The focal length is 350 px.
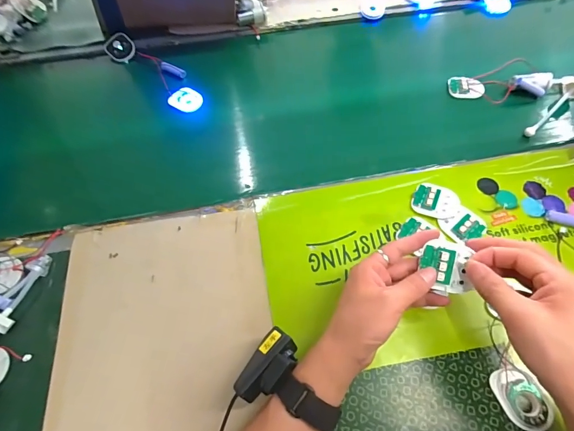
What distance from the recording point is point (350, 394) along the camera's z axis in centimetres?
36.3

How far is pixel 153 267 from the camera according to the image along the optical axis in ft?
1.47

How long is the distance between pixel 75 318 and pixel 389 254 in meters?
0.38

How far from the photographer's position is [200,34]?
72.3 centimetres

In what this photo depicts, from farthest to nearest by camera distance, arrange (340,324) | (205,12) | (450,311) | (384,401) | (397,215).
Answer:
(205,12) > (397,215) > (450,311) > (384,401) > (340,324)

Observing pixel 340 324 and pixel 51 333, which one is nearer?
pixel 340 324

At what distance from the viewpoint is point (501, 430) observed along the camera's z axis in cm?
34.0

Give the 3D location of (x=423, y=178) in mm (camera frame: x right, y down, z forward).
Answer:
(190, -52, 485)

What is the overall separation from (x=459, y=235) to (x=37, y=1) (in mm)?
982

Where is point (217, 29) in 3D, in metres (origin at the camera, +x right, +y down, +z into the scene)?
(-0.145, -0.386, 0.720)

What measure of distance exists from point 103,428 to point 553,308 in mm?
445

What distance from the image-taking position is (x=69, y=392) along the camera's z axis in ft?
1.27

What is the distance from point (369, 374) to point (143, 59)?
72.8 centimetres

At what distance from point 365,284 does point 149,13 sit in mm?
680

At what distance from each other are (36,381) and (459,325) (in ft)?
1.57

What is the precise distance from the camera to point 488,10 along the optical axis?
0.75 metres

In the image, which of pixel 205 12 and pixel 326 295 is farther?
pixel 205 12

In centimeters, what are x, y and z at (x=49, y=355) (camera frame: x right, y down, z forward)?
(-27.7, 16.3, 40.6)

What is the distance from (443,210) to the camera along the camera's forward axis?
0.46 m

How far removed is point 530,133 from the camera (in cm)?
54.5

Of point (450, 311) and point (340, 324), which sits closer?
point (340, 324)

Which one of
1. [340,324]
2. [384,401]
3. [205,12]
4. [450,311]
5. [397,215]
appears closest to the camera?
[340,324]

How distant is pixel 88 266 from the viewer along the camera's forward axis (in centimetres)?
45.0
